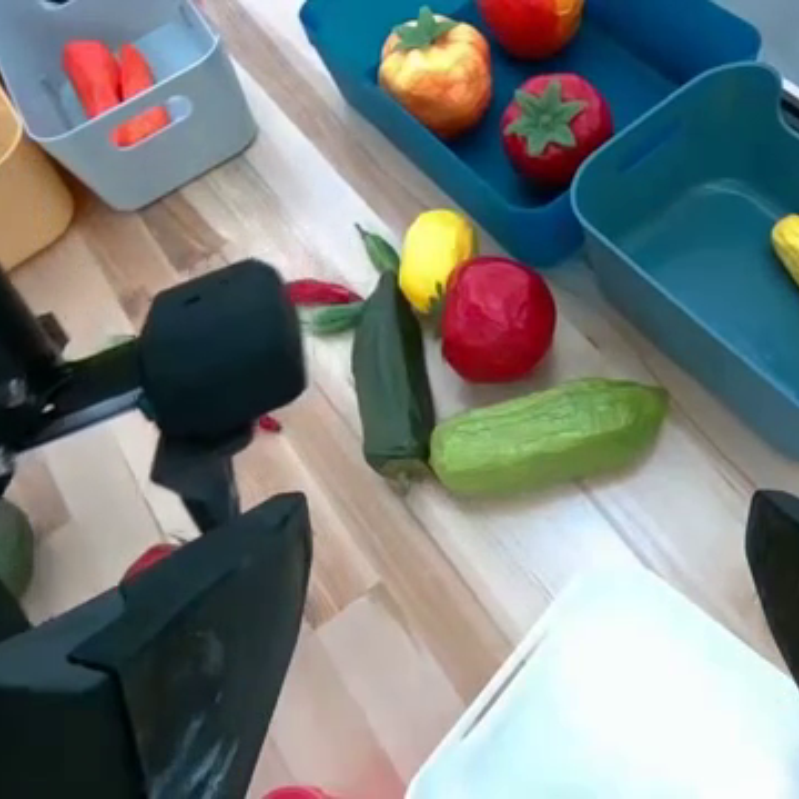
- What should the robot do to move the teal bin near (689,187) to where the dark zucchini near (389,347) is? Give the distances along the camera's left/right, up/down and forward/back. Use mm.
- Left by 181mm, then down by 101mm, then back by 34mm.
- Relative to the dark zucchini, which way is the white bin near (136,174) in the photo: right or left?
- Left.
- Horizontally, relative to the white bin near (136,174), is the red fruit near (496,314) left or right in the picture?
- Right.
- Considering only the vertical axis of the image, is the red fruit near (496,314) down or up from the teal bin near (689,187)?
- Down.
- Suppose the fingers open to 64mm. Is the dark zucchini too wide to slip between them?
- No.
